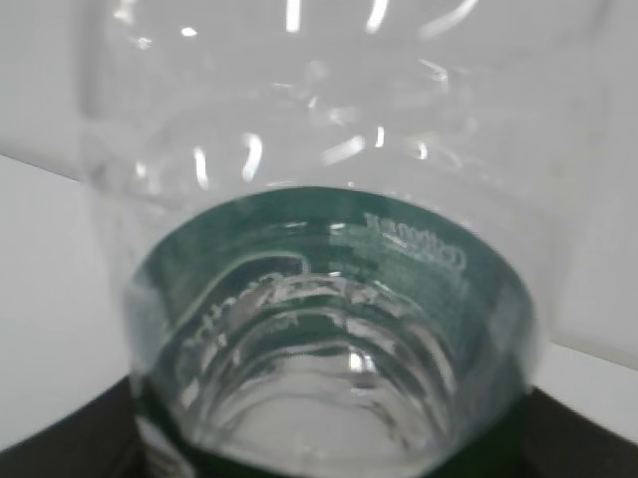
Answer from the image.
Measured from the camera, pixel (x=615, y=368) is 39.1cm away.
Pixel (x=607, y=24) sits 26.8cm from the camera.
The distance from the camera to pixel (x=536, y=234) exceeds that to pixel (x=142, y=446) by 30.6cm.
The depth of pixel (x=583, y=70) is 28.8cm.
